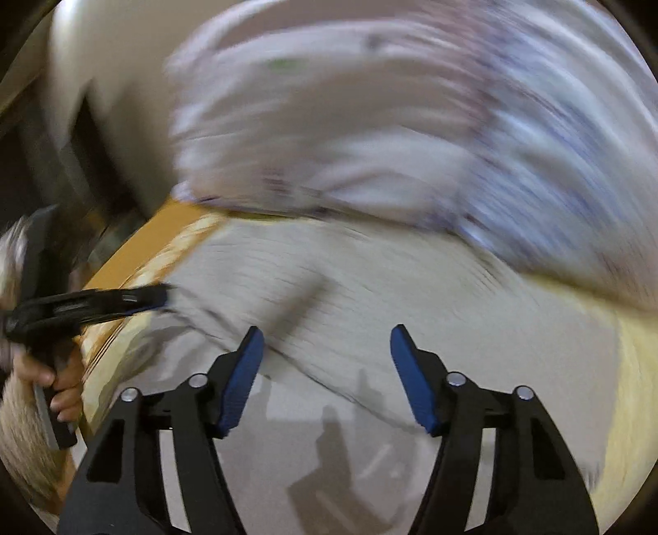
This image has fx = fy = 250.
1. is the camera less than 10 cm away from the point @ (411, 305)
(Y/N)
N
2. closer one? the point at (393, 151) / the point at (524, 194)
point at (524, 194)
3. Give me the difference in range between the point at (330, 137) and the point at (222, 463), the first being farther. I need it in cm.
10.2
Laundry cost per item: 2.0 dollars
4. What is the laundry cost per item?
The laundry cost is 2.0 dollars per item.
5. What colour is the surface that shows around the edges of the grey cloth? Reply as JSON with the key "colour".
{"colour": "yellow"}
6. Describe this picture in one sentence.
A black gripper with blue tips is held over a grey cloth, with blurry whitish bundles behind it and a hand holding another black device on the left.
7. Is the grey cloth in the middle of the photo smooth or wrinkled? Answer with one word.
Wrinkled
